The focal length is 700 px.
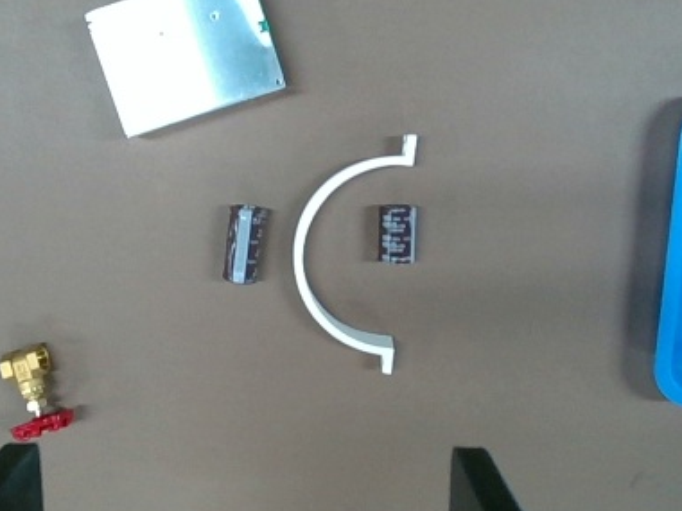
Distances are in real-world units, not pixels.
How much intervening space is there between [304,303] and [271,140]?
0.142 m

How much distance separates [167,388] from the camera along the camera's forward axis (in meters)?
0.603

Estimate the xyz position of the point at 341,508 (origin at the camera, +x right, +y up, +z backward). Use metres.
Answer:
(0.000, -0.227, -0.637)

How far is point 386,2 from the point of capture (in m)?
0.560

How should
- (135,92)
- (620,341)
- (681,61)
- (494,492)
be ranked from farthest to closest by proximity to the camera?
(620,341) > (681,61) > (135,92) > (494,492)

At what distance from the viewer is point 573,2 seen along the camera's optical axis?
1.883 feet

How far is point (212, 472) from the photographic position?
62.1 cm

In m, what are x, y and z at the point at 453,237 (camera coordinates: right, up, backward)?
(0.094, 0.016, -0.601)

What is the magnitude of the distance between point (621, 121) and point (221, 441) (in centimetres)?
44.0

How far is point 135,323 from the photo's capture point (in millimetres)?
590

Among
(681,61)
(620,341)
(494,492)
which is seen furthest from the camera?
(620,341)

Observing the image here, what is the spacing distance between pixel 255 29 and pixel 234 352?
271mm

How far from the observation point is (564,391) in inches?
25.02

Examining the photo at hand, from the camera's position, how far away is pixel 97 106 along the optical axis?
0.555m

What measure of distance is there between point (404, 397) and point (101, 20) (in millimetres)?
401

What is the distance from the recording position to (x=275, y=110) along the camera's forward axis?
0.568 metres

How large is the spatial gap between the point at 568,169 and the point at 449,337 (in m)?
0.175

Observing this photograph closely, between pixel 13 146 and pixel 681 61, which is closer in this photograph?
pixel 13 146

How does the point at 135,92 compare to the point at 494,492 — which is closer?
the point at 494,492

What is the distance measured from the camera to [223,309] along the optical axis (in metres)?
0.595

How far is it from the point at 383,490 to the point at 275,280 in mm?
215

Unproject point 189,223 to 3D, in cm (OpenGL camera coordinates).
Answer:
(-12.8, 2.7, -57.9)

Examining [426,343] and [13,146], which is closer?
[13,146]
